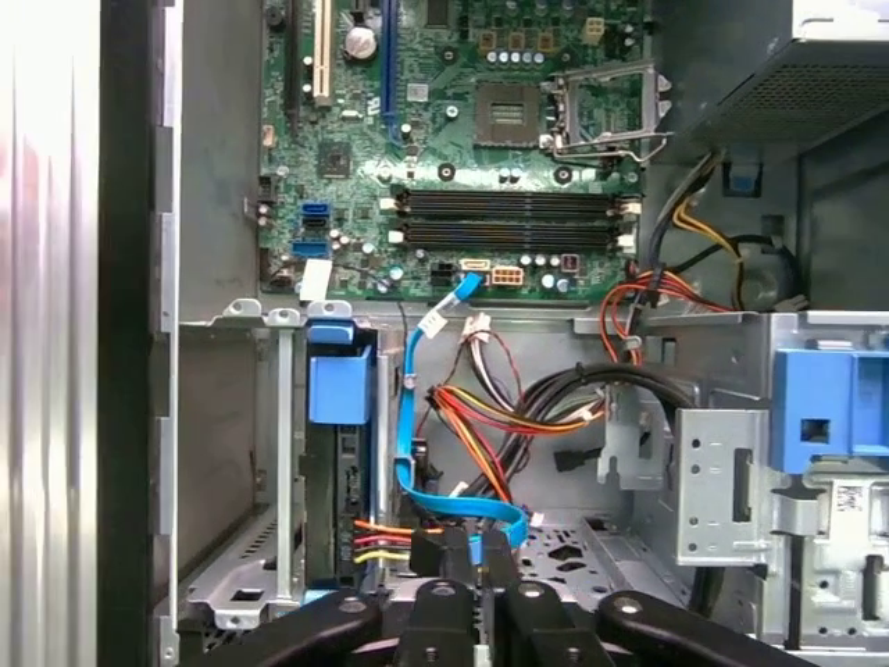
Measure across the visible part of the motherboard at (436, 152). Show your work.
Actual span ≈ 24.2 cm
Opposite edges: (261, 152), (639, 152)
Span in the image = 639 − 261 = 378 px
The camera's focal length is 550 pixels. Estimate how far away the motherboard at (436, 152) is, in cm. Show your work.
Depth = focal length × actual span ÷ span in the image = 550 × 24.2 ÷ 378 = 35.2 cm
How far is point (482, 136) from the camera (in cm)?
35.4
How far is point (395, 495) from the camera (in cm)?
26.1
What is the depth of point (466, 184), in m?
0.36
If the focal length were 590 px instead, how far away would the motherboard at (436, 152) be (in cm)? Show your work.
Depth = focal length × actual span ÷ span in the image = 590 × 24.2 ÷ 378 = 37.8 cm
